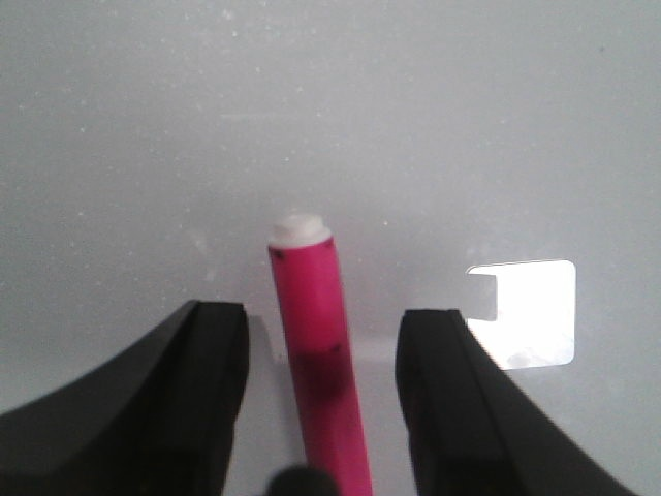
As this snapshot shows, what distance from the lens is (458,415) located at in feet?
0.262

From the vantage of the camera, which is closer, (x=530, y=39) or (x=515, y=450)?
(x=515, y=450)

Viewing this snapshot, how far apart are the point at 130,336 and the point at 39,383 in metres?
0.026

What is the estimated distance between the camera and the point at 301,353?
0.388 ft

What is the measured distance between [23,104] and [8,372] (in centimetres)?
6.7

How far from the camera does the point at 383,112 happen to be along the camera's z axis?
12.4 centimetres

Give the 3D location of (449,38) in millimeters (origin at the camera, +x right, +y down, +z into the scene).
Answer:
(28, -45, 122)

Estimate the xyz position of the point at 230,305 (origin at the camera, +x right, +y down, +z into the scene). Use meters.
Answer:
(-0.022, 0.018, 0.112)

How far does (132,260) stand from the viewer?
0.415 ft

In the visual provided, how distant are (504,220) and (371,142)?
40 millimetres

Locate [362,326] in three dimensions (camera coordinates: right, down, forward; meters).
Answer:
(0.008, 0.026, 0.132)

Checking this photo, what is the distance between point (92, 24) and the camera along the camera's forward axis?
11.8cm

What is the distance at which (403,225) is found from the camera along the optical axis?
0.421ft

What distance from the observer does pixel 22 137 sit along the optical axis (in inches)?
4.75

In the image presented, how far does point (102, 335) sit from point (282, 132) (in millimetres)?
68

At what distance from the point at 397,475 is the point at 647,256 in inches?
3.47

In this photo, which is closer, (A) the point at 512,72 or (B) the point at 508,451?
(B) the point at 508,451

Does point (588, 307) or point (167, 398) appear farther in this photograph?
point (588, 307)

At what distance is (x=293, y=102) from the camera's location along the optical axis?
0.123 m

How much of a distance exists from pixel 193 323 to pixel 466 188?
73 millimetres

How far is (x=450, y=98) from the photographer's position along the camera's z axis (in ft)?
0.408
